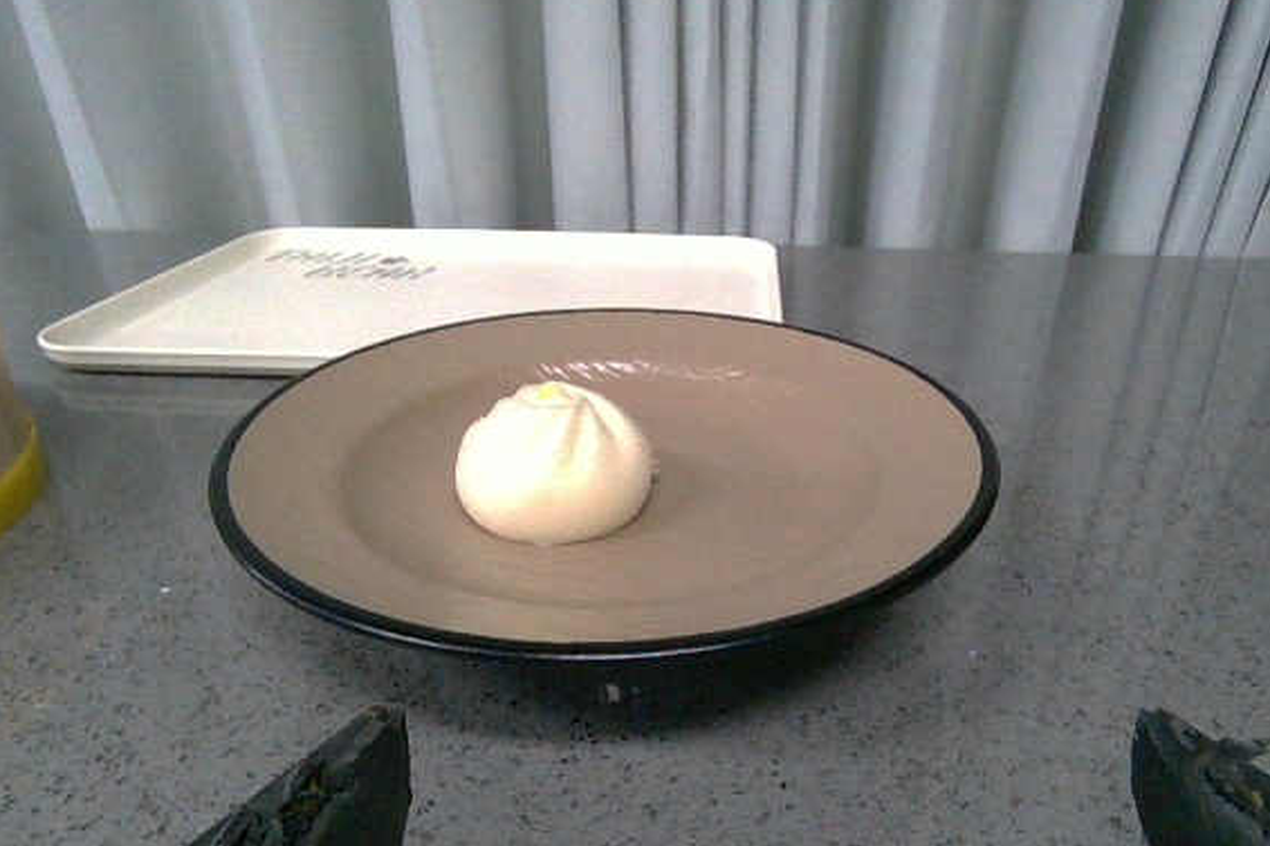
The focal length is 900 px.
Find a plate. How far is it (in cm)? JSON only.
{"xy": [824, 479], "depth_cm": 29.1}
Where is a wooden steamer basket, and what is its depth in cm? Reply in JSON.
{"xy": [1, 458], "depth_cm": 31.2}
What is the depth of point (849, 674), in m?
0.25
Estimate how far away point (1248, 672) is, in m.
0.25
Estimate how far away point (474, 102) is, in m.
0.66
